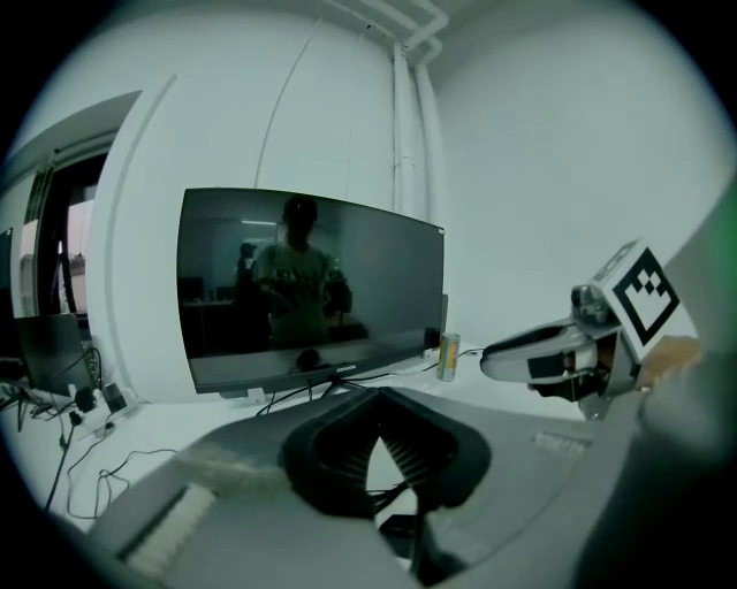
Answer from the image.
For the log: distance between pixel (431, 305) and pixel (299, 196) in centimeters? A rough figure will do. Don't use digits.

Forty-two centimetres

For the log: distance between pixel (379, 285) and pixel (488, 354) in centimeters? A rough figure will do. Don't use digits.

Twenty-seven centimetres

For the log: distance between pixel (382, 369) and pixel (275, 194) in centimeters? A rough figure will do. Don't use digits.

Fifty-five centimetres

Work out how far pixel (379, 285) is from the camera's viewpoint. (in centimeters) A rough figure will do. Don't use digits.

Thirty-eight centimetres

